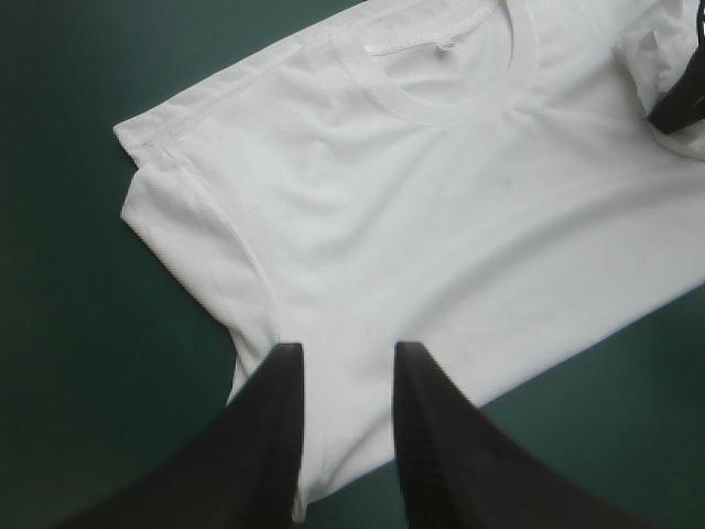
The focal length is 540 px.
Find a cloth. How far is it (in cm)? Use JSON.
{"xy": [654, 49], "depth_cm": 47.3}
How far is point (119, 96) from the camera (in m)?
0.439
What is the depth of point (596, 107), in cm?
45.8
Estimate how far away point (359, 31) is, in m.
0.470
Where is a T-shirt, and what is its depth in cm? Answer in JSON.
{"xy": [438, 173], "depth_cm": 43.1}
